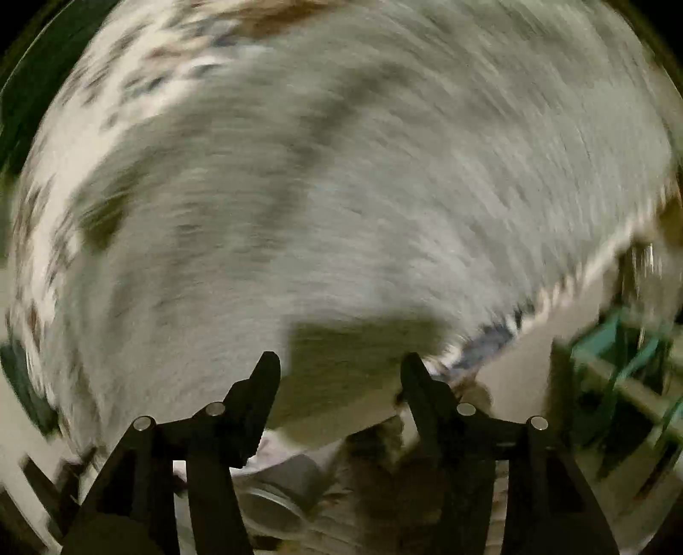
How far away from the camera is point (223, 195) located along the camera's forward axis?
0.174 metres

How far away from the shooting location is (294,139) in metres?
0.162

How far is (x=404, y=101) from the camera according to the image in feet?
0.478

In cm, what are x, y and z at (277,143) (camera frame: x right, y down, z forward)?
(-4.5, -10.4, 16.4)

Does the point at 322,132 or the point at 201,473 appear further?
the point at 322,132

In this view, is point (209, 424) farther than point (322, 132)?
No

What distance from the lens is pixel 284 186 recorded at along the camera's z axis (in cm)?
16.6

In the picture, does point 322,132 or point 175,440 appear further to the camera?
point 322,132

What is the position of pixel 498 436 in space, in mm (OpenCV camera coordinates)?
(51, 48, 65)

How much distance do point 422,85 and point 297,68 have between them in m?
0.100

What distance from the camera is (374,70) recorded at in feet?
0.484

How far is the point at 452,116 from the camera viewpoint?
0.141m

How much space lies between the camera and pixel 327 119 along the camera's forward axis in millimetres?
156

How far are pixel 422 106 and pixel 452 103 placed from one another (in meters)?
0.023

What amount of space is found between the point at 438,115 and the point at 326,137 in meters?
0.080

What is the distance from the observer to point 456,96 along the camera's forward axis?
0.139 meters

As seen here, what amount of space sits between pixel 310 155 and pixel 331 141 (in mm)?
16
